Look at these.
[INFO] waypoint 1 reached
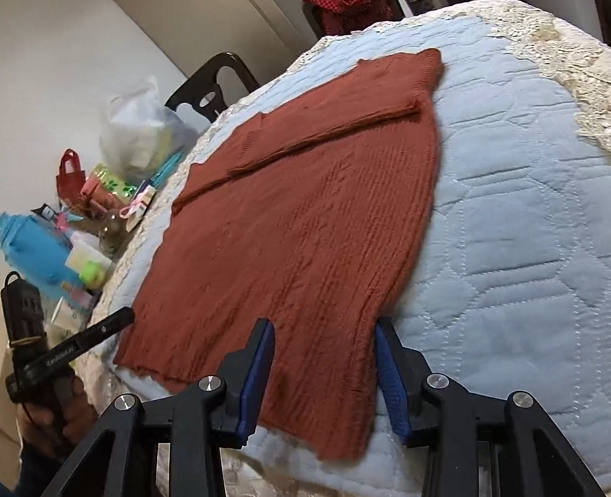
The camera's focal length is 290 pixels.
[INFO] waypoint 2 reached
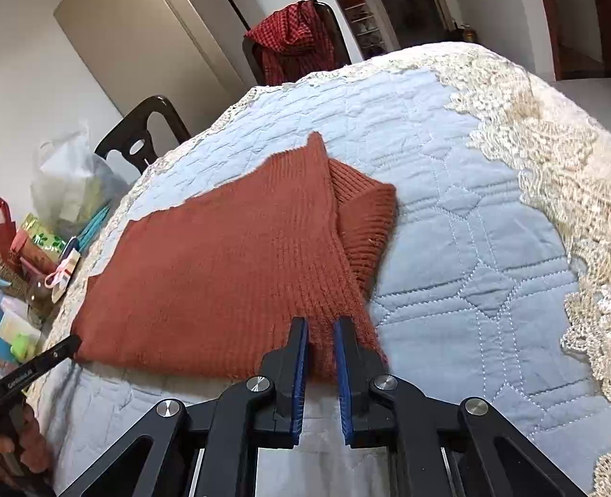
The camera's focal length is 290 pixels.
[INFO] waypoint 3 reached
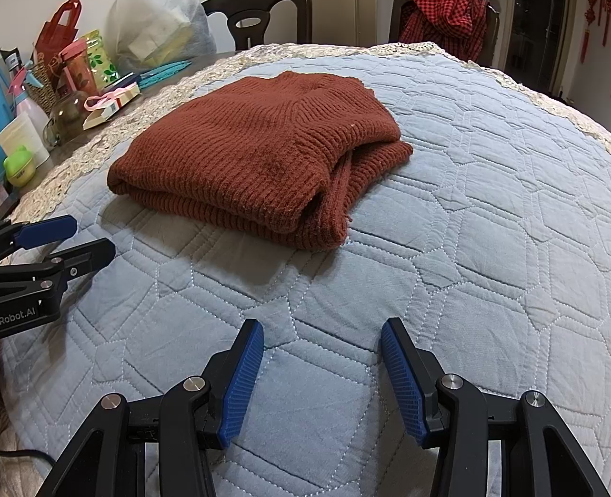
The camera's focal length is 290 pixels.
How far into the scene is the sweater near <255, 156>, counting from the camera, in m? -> 0.147 m, roughly.
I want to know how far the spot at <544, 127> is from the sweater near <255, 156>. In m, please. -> 0.340 m or so.
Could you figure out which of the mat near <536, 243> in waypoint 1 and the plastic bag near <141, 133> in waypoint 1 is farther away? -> That's the plastic bag.
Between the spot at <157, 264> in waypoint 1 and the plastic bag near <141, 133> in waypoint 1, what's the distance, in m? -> About 0.784 m.
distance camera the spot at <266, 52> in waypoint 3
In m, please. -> I'd say 0.531 m.
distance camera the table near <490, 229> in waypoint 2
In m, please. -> It's roughly 0.133 m from the lens.
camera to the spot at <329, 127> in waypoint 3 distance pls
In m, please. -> About 0.154 m from the camera.
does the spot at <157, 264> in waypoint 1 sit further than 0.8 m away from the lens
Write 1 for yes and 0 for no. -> 0
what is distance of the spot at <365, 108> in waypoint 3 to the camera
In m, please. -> The spot at <365, 108> in waypoint 3 sits about 0.195 m away.
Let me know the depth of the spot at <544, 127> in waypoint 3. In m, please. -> Roughly 0.244 m.
